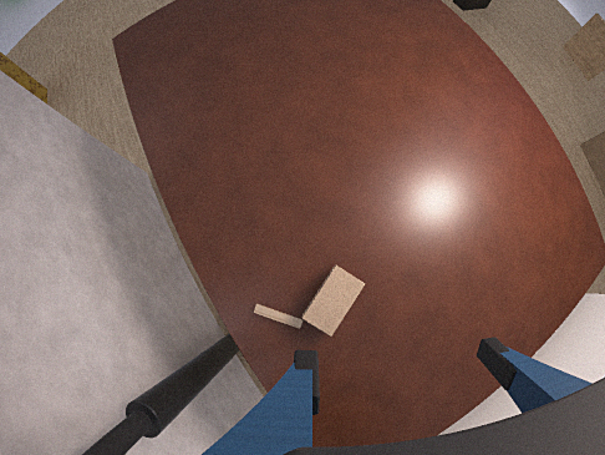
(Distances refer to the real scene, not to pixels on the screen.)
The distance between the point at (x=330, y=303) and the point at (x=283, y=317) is 3.5 inches.
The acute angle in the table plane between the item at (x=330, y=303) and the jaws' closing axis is 58 degrees.
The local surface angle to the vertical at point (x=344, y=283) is 90 degrees.
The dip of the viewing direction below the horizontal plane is 80 degrees.
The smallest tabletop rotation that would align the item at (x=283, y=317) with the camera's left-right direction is 19 degrees.
